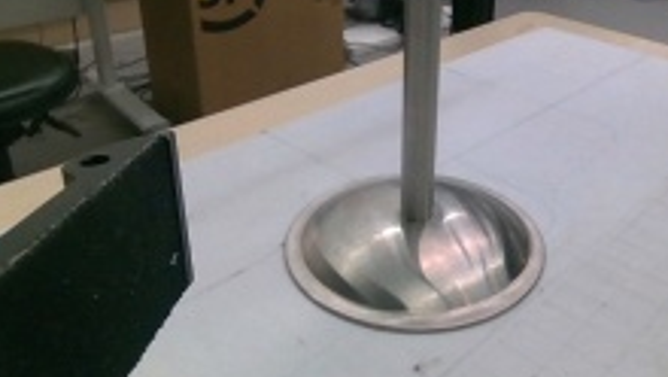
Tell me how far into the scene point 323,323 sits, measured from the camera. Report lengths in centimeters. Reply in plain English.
The z-distance from the camera to point 323,323 is 33.4 cm.
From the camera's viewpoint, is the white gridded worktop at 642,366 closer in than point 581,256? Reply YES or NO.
YES
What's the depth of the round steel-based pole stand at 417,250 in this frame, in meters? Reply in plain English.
The range from the camera to the round steel-based pole stand at 417,250 is 0.370 m.
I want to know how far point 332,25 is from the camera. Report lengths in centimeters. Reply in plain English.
The camera is separated from point 332,25 by 202.9 cm.
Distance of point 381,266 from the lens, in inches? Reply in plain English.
Seen from the camera, point 381,266 lies at a depth of 14.3 in.
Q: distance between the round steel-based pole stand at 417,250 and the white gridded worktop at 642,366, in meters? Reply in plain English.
The direct distance between the round steel-based pole stand at 417,250 and the white gridded worktop at 642,366 works out to 0.130 m.
